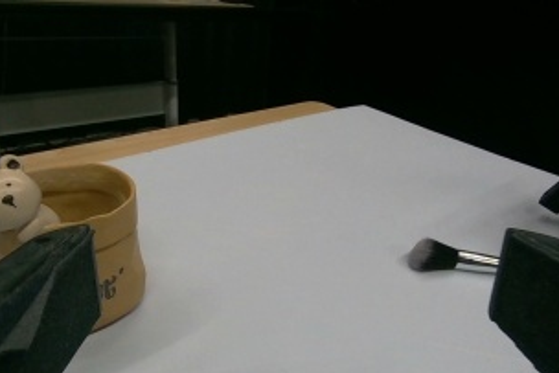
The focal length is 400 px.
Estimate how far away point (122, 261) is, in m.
0.22
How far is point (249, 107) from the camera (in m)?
2.60
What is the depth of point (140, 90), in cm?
176.7
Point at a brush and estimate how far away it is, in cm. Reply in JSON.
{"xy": [433, 256], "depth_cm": 30.2}
